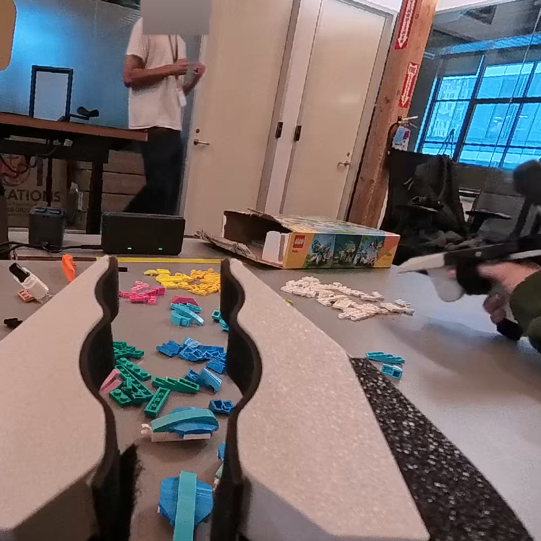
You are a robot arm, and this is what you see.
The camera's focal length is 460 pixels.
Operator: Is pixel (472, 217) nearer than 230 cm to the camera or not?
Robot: No.
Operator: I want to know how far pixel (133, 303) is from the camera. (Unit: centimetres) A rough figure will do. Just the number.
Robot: 47
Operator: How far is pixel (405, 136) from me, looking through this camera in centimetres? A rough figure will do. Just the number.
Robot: 399
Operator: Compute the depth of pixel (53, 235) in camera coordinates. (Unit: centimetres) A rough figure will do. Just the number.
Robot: 61
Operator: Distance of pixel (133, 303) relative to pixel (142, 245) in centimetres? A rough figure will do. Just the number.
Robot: 23
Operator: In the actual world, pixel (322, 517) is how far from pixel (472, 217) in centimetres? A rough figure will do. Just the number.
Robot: 333
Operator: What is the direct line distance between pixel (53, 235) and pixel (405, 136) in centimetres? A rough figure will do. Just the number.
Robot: 373
